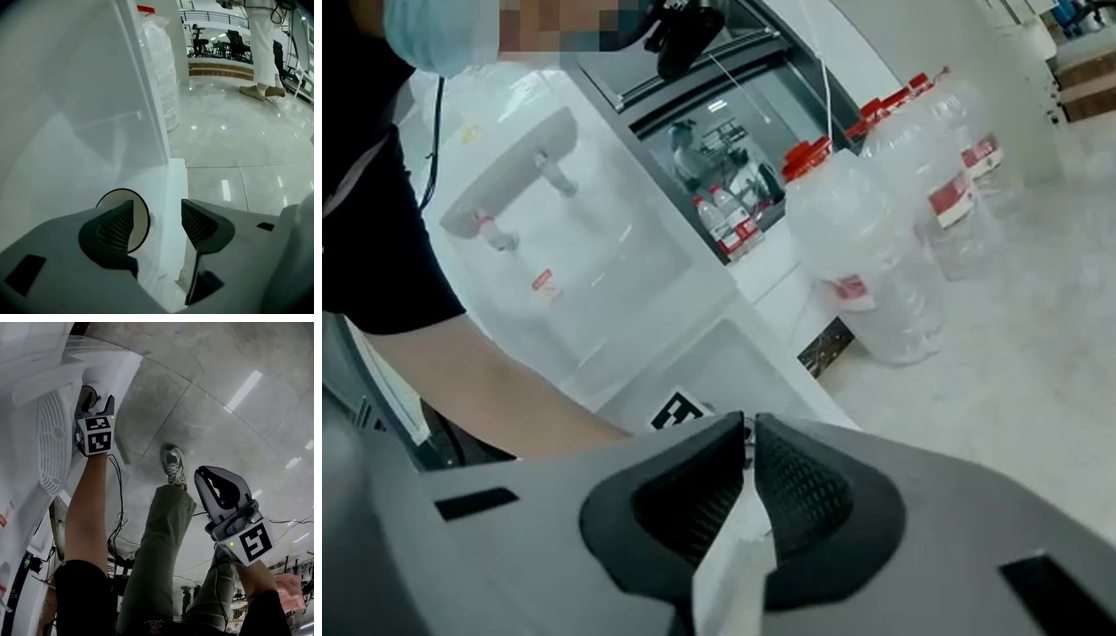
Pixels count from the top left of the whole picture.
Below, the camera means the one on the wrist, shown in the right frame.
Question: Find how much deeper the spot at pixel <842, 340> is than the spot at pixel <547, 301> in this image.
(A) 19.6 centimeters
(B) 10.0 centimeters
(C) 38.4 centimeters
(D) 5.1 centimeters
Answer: (C) 38.4 centimeters

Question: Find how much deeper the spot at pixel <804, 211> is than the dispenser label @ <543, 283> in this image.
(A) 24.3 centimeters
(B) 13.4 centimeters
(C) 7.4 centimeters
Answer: (B) 13.4 centimeters

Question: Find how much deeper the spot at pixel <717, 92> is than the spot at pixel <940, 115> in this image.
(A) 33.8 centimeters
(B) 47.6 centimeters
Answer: (B) 47.6 centimeters

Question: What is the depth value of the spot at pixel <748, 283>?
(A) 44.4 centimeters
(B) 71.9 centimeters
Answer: (B) 71.9 centimeters

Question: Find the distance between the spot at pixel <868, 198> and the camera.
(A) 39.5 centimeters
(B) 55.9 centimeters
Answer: (A) 39.5 centimeters

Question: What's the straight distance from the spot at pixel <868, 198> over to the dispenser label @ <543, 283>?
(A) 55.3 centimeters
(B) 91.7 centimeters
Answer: (A) 55.3 centimeters

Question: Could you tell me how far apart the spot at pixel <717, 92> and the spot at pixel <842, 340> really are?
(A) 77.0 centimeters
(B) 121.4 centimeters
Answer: (B) 121.4 centimeters

